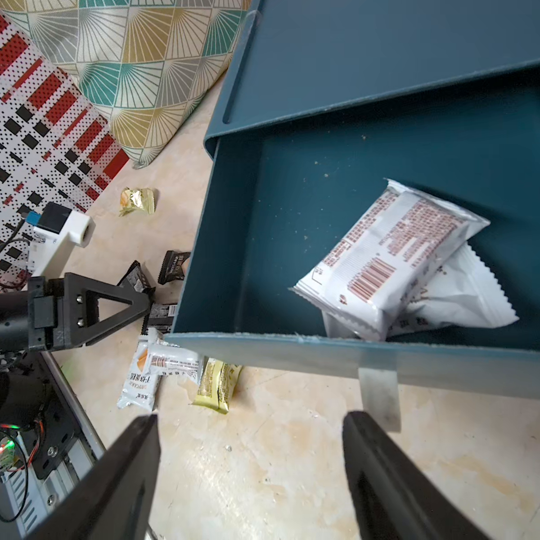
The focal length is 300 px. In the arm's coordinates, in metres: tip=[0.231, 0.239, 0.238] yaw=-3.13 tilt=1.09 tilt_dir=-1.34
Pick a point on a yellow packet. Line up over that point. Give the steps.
Yellow packet: at (221, 374)
Where the gripper would land: (345, 466)
Gap right in the picture ~ -0.114 m
Gap up in the picture ~ 0.080 m
Picture right, in the arm's axes = (cos(yaw), sin(yaw)) = (cos(-3.13), sin(-3.13)) = (-1.000, -0.012)
Picture up, in the arm's axes = (-sin(yaw), cos(yaw)) = (0.012, -1.000)
Move = gap right * picture right + gap up * picture up = -0.114 * (-1.000, -0.012) + 0.080 * (0.012, -1.000) = (0.115, -0.079) m
New position = tip + move = (0.231, 0.239) + (0.115, -0.079) = (0.346, 0.160) m
Length of the move = sqrt(0.115**2 + (-0.079)**2) = 0.140 m
Lined up to begin with (within 0.02 m)? 0.140 >= 0.02, so no
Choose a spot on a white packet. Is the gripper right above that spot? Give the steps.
White packet: at (413, 227)
Where the gripper would land: (345, 466)
Gap right in the picture ~ 0.072 m
Gap up in the picture ~ 0.087 m
Picture right, in the arm's axes = (cos(yaw), sin(yaw)) = (cos(-3.13), sin(-3.13)) = (-1.000, -0.012)
Picture up, in the arm's axes = (-sin(yaw), cos(yaw)) = (0.012, -1.000)
Move = gap right * picture right + gap up * picture up = 0.072 * (-1.000, -0.012) + 0.087 * (0.012, -1.000) = (-0.071, -0.088) m
New position = tip + move = (0.231, 0.239) + (-0.071, -0.088) = (0.160, 0.151) m
Length of the move = sqrt((-0.071)**2 + (-0.088)**2) = 0.113 m
Lined up (within 0.02 m)? 0.113 >= 0.02, so no
